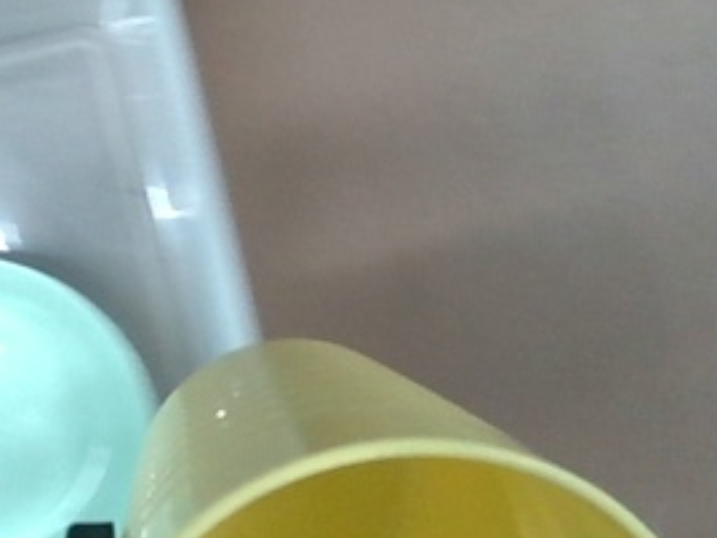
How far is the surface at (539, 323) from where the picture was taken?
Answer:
38.5 cm
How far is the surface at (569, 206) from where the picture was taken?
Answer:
38.6 cm
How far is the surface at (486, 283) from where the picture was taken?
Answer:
38.0 cm
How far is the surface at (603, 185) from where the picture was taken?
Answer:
38.9 cm
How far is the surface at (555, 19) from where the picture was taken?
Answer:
38.2 cm
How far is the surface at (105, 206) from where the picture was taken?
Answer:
34.6 cm
